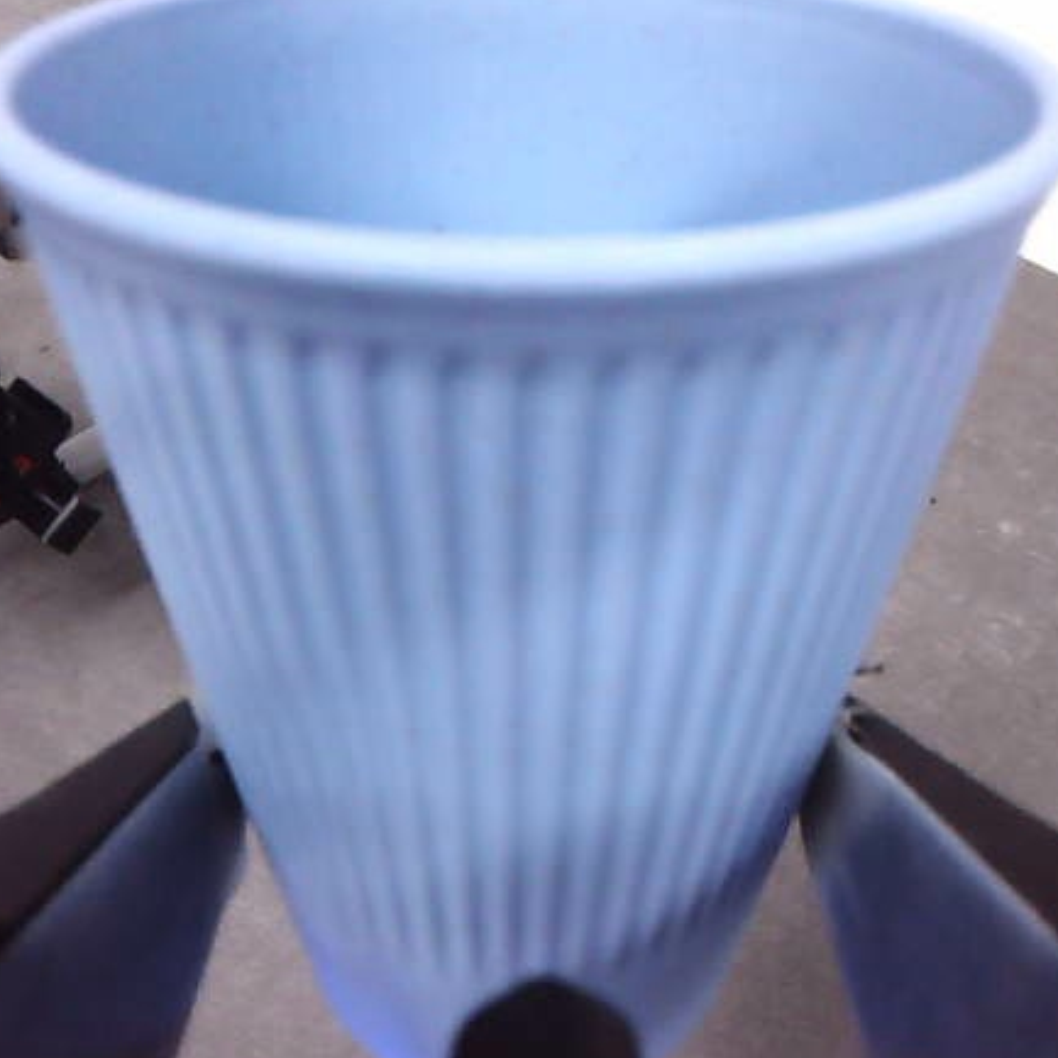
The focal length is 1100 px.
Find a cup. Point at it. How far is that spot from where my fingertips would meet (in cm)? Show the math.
Where the fingertips would meet: at (526, 702), depth ≈ 13.4 cm
Cup: at (533, 497), depth ≈ 6.2 cm
Forward = object depth − fingertip depth = 6.2 − 13.4 = -7.2 cm
Right of the fingertips ≈ 0.0 cm
Down from the fingertips ≈ -2.5 cm
Distance = √(forward² + right² + down²) = √((-7.2)² + 0.0² + (-2.5)²) = 7.6 cm
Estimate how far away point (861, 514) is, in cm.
7.2
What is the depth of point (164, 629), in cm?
44.8
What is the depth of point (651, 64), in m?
0.11
